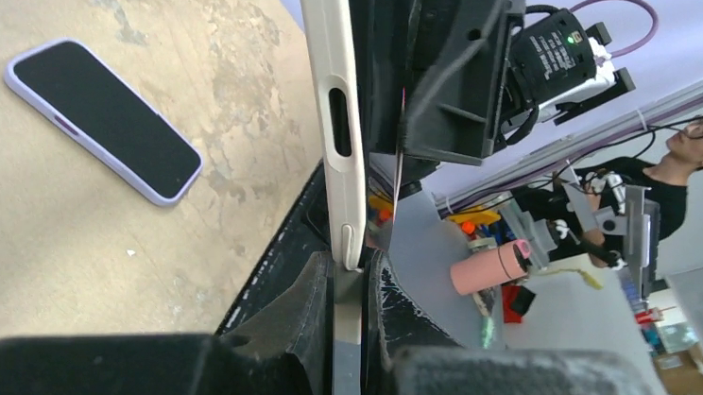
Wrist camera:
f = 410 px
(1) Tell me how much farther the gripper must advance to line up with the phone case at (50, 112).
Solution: 6.5 in.
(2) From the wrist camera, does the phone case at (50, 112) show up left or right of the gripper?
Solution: Left.
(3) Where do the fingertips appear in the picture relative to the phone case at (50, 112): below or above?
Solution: Below.
